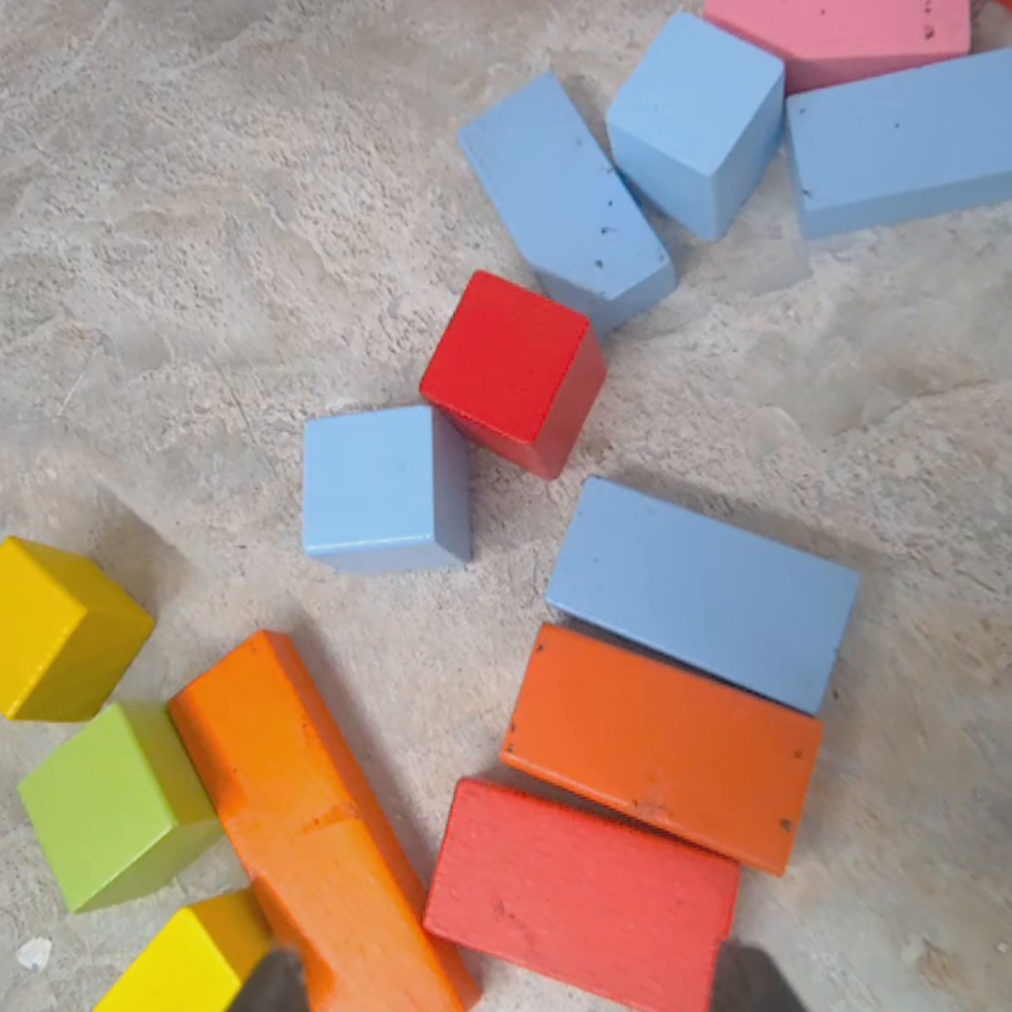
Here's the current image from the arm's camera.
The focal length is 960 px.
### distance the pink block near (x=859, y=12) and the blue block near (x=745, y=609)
13.7 centimetres

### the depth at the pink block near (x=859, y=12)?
23.1 centimetres

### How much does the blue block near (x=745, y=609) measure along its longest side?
6.1 centimetres

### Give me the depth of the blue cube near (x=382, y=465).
21.5 centimetres

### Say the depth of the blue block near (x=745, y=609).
20.3 centimetres

